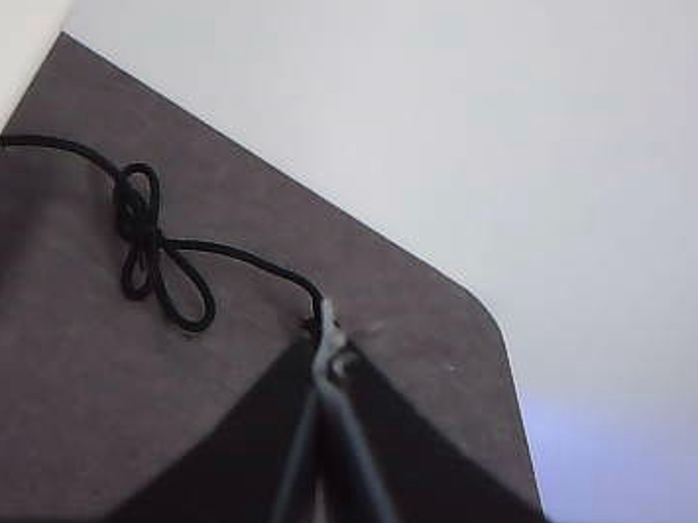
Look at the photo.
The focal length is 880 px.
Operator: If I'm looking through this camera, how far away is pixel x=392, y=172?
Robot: Approx. 91.0 cm
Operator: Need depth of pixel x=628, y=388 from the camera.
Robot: Approx. 110.6 cm
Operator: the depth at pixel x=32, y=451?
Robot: Approx. 51.3 cm
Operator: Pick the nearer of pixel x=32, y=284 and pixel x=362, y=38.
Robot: Pixel x=32, y=284
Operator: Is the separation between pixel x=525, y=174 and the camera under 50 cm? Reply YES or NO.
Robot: NO
